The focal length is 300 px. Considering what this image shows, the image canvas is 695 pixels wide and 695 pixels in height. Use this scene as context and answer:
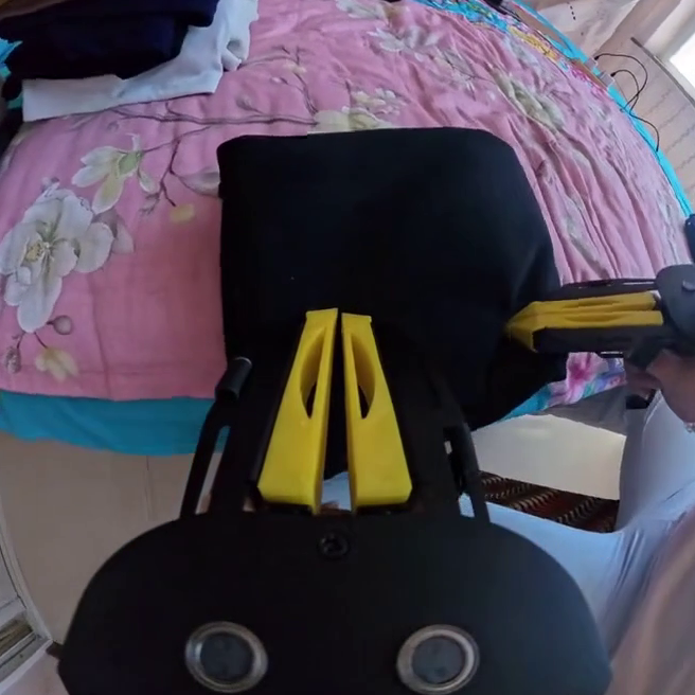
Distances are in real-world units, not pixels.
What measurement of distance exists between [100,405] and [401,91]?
0.443 meters

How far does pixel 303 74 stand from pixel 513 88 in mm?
406

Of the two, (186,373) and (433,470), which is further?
(186,373)

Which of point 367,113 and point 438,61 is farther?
point 438,61

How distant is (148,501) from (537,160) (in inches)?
42.53

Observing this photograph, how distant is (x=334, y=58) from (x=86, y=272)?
0.367 meters

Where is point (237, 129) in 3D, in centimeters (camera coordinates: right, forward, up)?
(-9.8, 20.7, 18.9)

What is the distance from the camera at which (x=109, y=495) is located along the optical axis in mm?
606

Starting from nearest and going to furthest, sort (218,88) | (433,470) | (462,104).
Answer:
1. (433,470)
2. (218,88)
3. (462,104)

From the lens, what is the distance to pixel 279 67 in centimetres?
22.9

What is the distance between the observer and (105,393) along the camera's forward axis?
17.8 cm

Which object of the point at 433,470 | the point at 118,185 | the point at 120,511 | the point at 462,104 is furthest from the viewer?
the point at 120,511

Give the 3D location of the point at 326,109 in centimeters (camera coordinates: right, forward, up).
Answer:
(-2.0, 22.8, 22.7)

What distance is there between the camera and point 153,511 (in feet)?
2.085

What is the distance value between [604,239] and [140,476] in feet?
3.540

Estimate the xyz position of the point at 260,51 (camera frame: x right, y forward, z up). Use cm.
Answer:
(-10.8, 23.7, 35.6)

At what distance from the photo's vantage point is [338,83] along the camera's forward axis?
0.242m

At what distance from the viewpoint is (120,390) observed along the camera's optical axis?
18.0cm

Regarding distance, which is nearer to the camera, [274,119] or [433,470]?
[433,470]

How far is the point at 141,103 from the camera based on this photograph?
18.5cm

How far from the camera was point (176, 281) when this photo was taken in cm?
18.4

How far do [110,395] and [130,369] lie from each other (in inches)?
1.19

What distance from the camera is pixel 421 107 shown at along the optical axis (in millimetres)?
268
